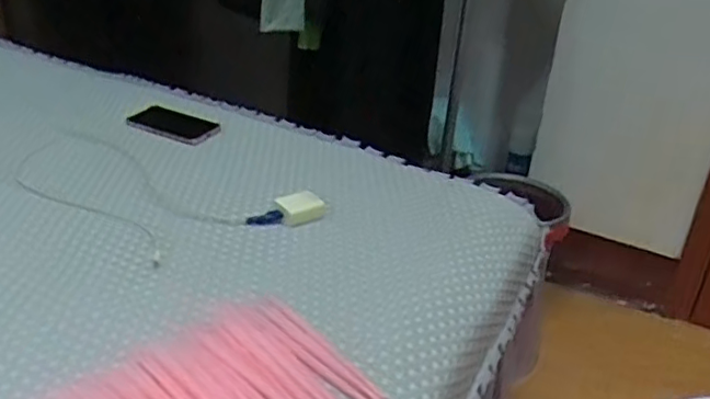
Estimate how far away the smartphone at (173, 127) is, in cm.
109.2
